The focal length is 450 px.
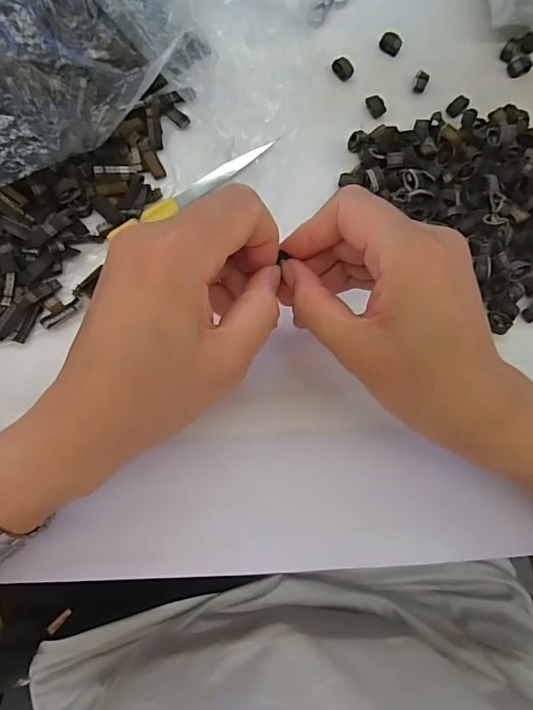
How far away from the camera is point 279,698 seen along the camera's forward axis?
266mm

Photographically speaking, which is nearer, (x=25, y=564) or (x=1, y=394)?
(x=25, y=564)

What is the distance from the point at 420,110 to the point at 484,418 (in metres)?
0.263

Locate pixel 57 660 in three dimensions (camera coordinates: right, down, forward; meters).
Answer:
(-0.183, 0.268, 0.391)

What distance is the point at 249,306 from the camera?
0.219 metres

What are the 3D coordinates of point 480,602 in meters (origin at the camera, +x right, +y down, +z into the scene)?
(0.202, 0.234, 0.420)

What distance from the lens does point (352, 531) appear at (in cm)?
31.6

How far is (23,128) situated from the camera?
0.893 feet

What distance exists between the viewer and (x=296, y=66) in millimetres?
340

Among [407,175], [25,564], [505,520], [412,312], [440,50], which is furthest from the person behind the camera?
[440,50]

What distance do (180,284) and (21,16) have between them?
8.90 inches

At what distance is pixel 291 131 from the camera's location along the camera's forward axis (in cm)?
34.2

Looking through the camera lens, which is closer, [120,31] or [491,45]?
[120,31]

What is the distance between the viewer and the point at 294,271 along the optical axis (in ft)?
0.785

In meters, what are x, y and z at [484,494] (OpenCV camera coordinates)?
(0.147, 0.094, 0.298)

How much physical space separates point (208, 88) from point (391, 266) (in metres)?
0.246

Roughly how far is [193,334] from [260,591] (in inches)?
12.17

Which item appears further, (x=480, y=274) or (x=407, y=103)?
(x=407, y=103)

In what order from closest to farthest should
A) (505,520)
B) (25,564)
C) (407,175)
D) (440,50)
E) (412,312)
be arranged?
(412,312) < (25,564) < (505,520) < (407,175) < (440,50)

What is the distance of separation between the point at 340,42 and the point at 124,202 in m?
0.225

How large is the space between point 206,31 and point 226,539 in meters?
0.367

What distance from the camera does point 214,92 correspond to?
346 mm

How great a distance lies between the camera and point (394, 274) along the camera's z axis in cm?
19.4
